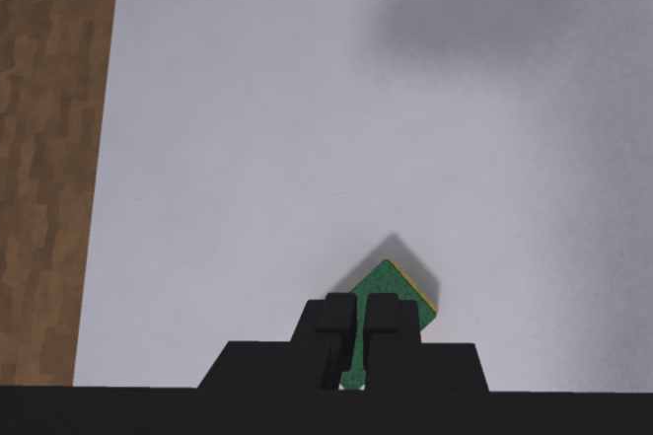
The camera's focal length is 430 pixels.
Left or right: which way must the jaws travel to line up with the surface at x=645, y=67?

right

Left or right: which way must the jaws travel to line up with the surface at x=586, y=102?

right

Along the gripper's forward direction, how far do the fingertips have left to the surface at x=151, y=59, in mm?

about 353 mm

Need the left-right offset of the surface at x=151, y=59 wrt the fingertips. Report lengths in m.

0.250 m to the left

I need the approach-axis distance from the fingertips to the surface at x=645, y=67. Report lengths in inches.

about 10.8 in

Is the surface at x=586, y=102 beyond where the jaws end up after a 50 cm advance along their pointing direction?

no

